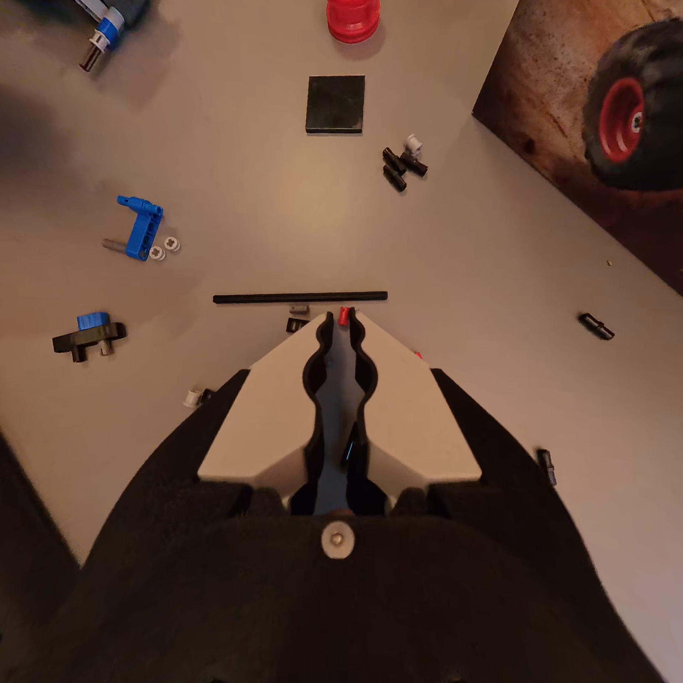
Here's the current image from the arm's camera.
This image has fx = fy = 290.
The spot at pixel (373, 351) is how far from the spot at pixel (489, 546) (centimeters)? Roughly 6.4 centimeters.
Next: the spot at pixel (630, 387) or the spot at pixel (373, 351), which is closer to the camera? The spot at pixel (373, 351).
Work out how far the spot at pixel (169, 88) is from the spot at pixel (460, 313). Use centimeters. Roughly 21.5 centimeters.
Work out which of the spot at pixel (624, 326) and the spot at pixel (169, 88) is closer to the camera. The spot at pixel (624, 326).
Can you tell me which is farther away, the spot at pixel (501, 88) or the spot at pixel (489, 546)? The spot at pixel (501, 88).
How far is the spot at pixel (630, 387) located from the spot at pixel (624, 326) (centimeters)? Roughly 3.0 centimeters.
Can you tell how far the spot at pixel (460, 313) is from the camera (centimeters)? Roughly 15.0 centimeters.
